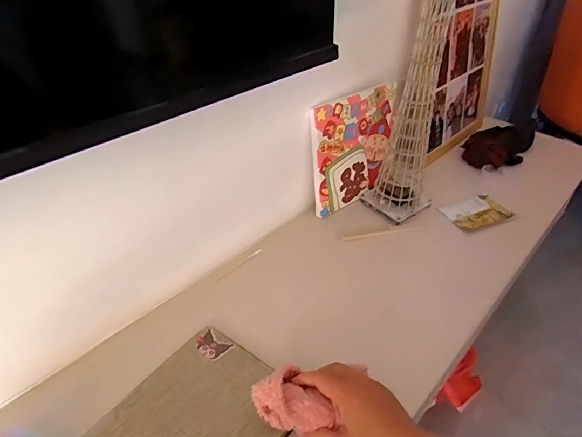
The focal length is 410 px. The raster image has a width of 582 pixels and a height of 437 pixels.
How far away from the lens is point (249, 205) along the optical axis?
2.421 feet

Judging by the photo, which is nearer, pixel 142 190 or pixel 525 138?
pixel 142 190

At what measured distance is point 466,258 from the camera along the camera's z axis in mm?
716

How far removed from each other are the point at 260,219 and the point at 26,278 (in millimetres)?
367

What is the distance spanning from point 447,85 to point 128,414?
0.821 m

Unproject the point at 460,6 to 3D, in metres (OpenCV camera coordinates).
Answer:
(0.346, -0.431, 0.827)

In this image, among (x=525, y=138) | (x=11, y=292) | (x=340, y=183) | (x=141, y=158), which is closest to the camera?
(x=11, y=292)

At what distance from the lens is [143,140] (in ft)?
2.199

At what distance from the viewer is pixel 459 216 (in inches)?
29.36

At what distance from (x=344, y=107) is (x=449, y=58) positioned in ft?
1.053

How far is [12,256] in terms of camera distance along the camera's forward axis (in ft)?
1.934

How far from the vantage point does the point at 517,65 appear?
48.45 inches

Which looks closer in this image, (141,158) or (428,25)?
(428,25)

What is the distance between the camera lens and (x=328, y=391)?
1.307ft

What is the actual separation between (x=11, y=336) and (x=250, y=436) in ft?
1.262

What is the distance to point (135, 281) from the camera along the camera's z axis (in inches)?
26.75

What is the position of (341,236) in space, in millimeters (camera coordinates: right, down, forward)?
(89, 31, 714)

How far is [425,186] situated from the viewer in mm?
997

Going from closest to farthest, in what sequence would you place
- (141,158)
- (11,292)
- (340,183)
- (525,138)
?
1. (11,292)
2. (141,158)
3. (340,183)
4. (525,138)

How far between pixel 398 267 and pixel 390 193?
0.138 metres

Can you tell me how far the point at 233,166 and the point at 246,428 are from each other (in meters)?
0.437

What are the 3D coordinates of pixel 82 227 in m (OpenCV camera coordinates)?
(-0.325, 0.015, 0.645)

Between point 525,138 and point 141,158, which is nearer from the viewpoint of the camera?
point 141,158
